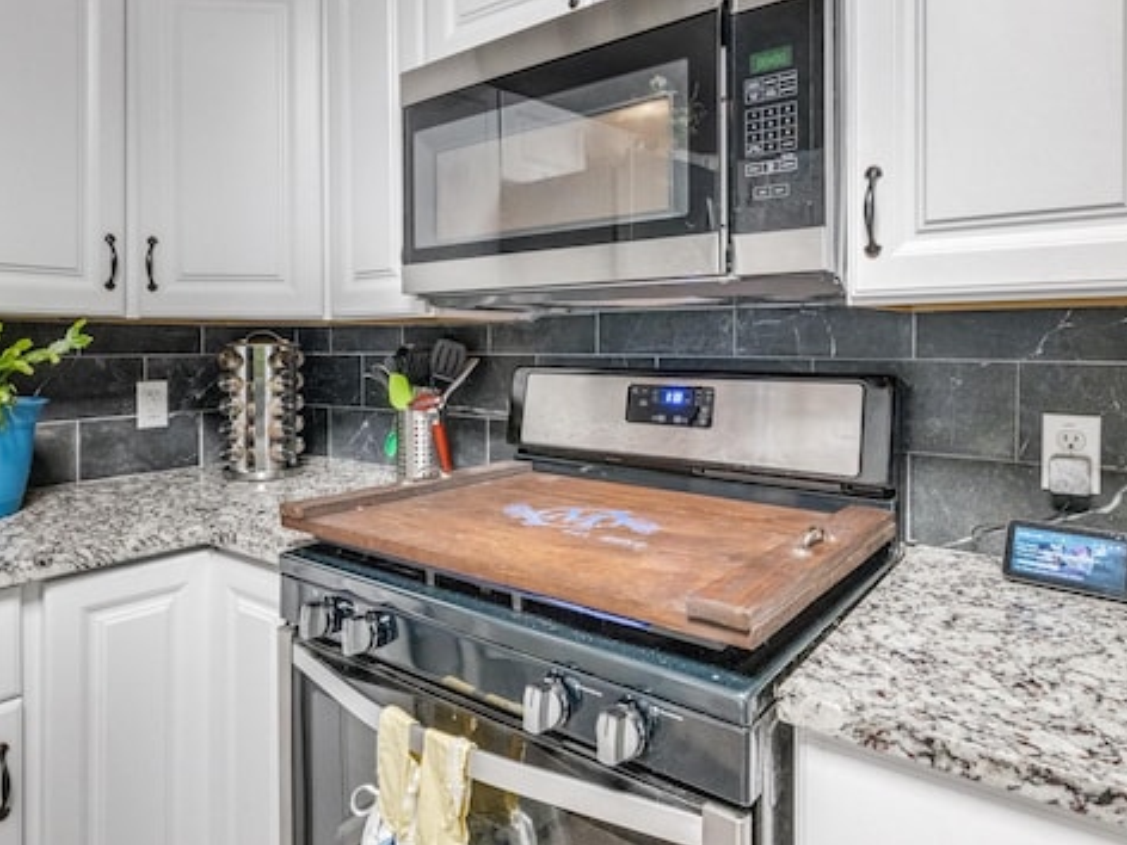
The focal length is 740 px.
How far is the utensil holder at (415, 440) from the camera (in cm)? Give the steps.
Opposite edges: (414, 408), (416, 481)
Actual span ≈ 16.9 cm
Apparent span = √((416 - 414)² + (481 - 408)²) = 73 px
Depth = focal length · actual span / apparent span = 740 · 16.9 / 73 = 171.3 cm
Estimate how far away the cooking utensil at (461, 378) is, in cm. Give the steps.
Opposite edges: (479, 356), (441, 406)
Actual span ≈ 14.9 cm
Apparent span = √((479 - 441)² + (406 - 356)²) = 63 px
Depth = focal length · actual span / apparent span = 740 · 14.9 / 63 = 175.0 cm
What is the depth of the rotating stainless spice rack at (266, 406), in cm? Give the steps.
Opposite edges: (260, 330), (260, 481)
Actual span ≈ 39.3 cm
Apparent span = 481 - 330 = 151 px
Depth = focal length · actual span / apparent span = 740 · 39.3 / 151 = 192.6 cm
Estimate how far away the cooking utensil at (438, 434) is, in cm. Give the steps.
Opposite edges: (427, 389), (442, 475)
Actual span ≈ 20.2 cm
Apparent span = √((442 - 427)² + (475 - 389)²) = 87 px
Depth = focal length · actual span / apparent span = 740 · 20.2 / 87 = 171.8 cm
